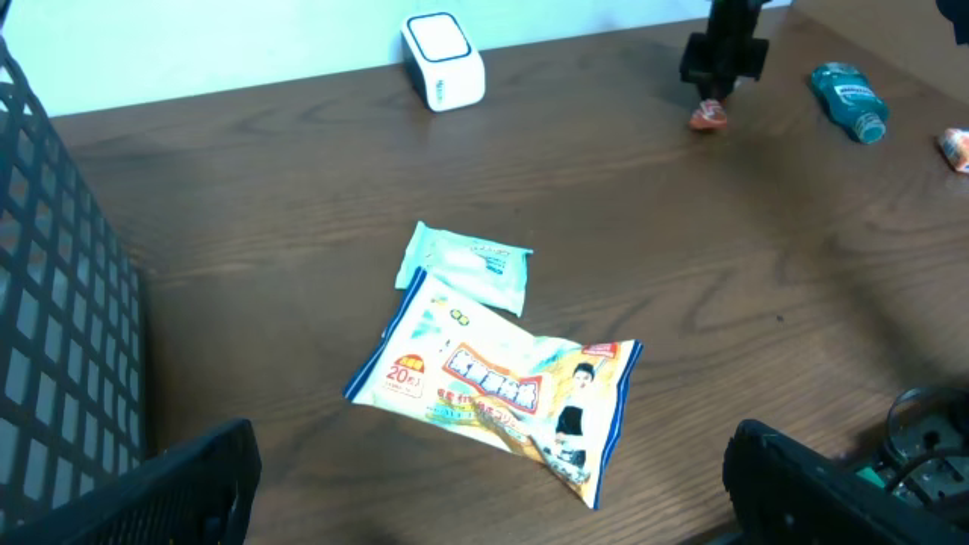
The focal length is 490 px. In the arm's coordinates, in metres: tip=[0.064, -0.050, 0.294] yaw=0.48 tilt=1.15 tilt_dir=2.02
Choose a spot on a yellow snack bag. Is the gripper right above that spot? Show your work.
Yellow snack bag: at (520, 391)
Going straight down, the gripper lands: below the image
Offset right in the image ≈ 0.044 m
Offset up in the image ≈ 0.153 m
Image right, in the arm's axes = (cos(yaw), sin(yaw)) = (cos(0.48), sin(0.48)) = (0.887, 0.462)
Image up, in the arm's axes = (-sin(yaw), cos(yaw)) = (-0.462, 0.887)
Move = offset right × image right + offset up × image up = 0.044 × (0.887, 0.462) + 0.153 × (-0.462, 0.887) = (-0.032, 0.156) m
Target = tip + move = (0.064, -0.050) + (-0.032, 0.156) = (0.032, 0.106) m
Distance to move = √((-0.032)² + 0.156²) = 0.159 m
Lined up (within 0.02 m)? 0.159 ≥ 0.02, so no
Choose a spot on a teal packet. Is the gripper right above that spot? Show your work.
Teal packet: at (479, 265)
Going straight down, the gripper lands: below the image
Offset right in the image ≈ 0.007 m
Offset up in the image ≈ 0.299 m
Image right, in the arm's axes = (cos(yaw), sin(yaw)) = (cos(0.48), sin(0.48)) = (0.887, 0.462)
Image up, in the arm's axes = (-sin(yaw), cos(yaw)) = (-0.462, 0.887)
Move = offset right × image right + offset up × image up = 0.007 × (0.887, 0.462) + 0.299 × (-0.462, 0.887) = (-0.132, 0.268) m
Target = tip + move = (0.064, -0.050) + (-0.132, 0.268) = (-0.068, 0.218) m
Distance to move = √((-0.132)² + 0.268²) = 0.299 m
Lined up (within 0.02 m)? 0.299 ≥ 0.02, so no
